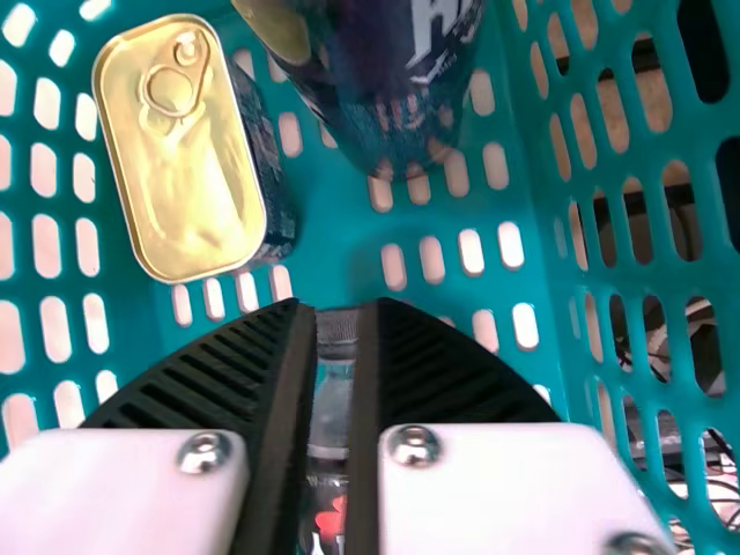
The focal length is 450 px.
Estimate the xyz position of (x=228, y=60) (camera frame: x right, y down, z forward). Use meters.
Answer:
(-0.055, -0.082, 0.175)

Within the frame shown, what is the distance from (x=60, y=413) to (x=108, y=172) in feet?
0.359

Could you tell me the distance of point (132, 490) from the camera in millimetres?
60

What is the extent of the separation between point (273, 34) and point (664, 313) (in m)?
0.121

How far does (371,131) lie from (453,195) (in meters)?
0.085

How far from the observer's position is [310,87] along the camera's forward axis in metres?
0.108

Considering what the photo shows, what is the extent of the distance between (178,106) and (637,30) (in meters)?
0.154

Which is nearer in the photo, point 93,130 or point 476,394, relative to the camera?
point 476,394

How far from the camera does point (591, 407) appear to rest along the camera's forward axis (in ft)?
0.597

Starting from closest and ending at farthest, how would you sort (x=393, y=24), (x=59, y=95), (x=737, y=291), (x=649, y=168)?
(x=393, y=24) → (x=737, y=291) → (x=649, y=168) → (x=59, y=95)

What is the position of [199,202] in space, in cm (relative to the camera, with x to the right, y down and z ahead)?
(-6.5, -2.6, 17.2)

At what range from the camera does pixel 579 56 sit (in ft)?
0.469

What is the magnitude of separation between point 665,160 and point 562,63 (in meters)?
0.064

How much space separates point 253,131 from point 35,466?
14.6 cm

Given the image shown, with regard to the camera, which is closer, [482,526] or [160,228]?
[482,526]

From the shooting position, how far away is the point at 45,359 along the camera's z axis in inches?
6.73

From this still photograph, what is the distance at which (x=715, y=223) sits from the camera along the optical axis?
0.101m

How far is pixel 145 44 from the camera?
173 millimetres

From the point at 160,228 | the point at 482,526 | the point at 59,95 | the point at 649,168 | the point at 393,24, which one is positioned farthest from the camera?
the point at 59,95

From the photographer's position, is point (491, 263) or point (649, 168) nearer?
point (649, 168)

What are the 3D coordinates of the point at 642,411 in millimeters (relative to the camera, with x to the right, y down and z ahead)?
(86, 45, 142)

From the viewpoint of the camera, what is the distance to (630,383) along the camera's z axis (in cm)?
14.6

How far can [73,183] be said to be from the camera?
196mm
